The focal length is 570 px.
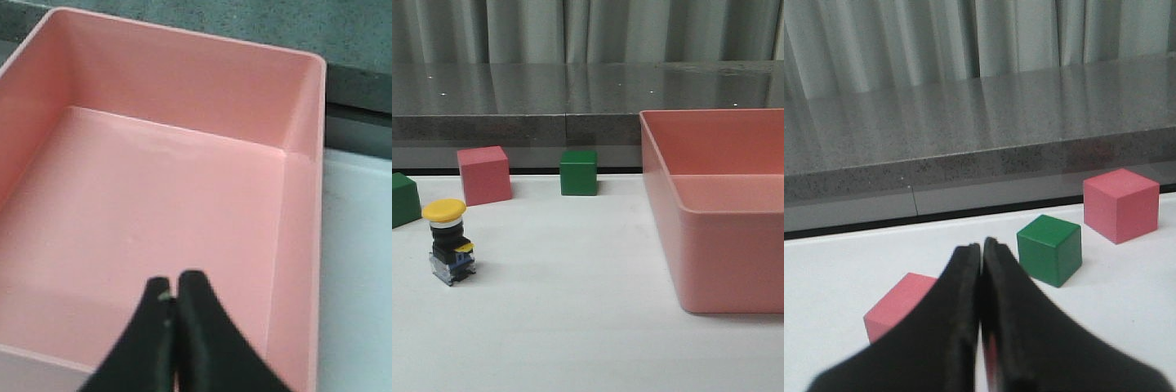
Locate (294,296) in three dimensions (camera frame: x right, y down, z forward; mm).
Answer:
(58, 58, 341)

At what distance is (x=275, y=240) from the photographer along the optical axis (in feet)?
1.462

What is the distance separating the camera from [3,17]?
51.6 cm

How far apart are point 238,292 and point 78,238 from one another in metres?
0.123

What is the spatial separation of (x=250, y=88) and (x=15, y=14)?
0.224m

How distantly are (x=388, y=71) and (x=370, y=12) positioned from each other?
0.107m

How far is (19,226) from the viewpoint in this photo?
0.428 metres

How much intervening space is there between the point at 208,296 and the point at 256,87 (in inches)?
16.09

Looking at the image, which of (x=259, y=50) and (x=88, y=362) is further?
(x=259, y=50)

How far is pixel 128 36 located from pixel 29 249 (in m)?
0.198

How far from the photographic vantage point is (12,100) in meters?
0.425

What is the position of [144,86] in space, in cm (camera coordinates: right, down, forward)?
(-4.7, -9.9, 51.3)

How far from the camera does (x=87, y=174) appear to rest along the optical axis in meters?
0.477

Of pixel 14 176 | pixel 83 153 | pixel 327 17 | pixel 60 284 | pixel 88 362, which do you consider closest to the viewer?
pixel 88 362

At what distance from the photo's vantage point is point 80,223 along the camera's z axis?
43.7cm

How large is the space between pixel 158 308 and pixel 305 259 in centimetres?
25.2

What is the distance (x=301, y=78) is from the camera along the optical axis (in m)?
0.480

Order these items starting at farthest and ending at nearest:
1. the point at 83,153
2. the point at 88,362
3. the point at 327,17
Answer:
the point at 327,17 → the point at 83,153 → the point at 88,362

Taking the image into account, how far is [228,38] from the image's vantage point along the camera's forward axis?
0.468 metres

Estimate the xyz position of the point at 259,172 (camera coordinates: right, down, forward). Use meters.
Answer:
(0.055, -0.020, 0.502)

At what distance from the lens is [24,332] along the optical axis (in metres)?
0.367

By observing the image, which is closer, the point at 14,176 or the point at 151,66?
the point at 14,176
